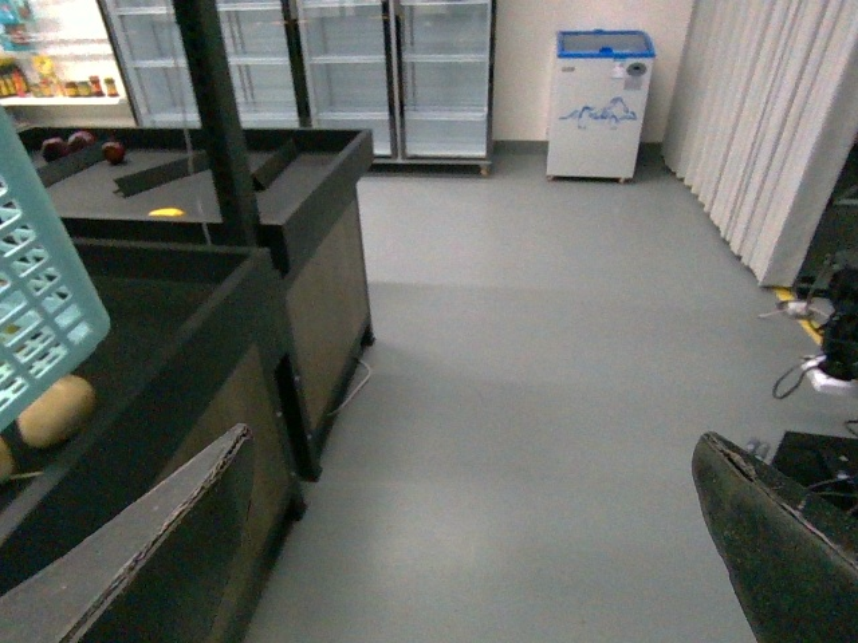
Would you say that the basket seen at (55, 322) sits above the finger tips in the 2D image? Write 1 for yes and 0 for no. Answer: 1
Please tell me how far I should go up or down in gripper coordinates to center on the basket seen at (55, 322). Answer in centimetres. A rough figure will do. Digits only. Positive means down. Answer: 10
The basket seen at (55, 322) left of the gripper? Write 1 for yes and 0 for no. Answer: 1
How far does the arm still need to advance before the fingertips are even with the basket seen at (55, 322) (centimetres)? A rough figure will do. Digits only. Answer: 22
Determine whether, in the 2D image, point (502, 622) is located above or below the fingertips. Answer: below
